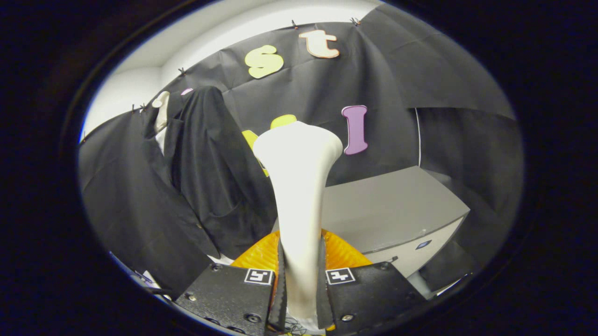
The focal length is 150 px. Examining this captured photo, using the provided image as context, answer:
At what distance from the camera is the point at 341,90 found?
0.643 metres

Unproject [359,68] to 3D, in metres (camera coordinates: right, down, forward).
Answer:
(0.300, -0.616, 0.571)

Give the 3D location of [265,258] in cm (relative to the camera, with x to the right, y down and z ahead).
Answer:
(-2.6, 7.0, 8.4)

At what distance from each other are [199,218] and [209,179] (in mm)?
166

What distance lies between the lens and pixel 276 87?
2.126 ft

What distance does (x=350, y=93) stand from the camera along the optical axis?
0.648 metres

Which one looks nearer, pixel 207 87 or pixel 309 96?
pixel 207 87

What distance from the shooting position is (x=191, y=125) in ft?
0.923

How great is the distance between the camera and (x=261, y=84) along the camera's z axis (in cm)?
63.8

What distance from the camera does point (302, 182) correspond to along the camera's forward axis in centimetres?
12.1

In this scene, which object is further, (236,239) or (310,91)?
(310,91)

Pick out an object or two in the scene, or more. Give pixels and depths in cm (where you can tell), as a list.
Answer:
- white garment steamer (299,186): 11.9 cm
- grey box-shaped cabinet (392,214): 30.7 cm
- pale hanger (162,109)
- black suit jacket (196,177): 31.7 cm

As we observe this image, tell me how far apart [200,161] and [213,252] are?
14.80 inches

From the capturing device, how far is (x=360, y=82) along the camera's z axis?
0.614 m

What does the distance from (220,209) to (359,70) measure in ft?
3.024

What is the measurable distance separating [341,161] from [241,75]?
31.56 inches

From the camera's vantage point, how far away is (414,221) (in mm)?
255

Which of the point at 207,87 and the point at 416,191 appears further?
the point at 416,191
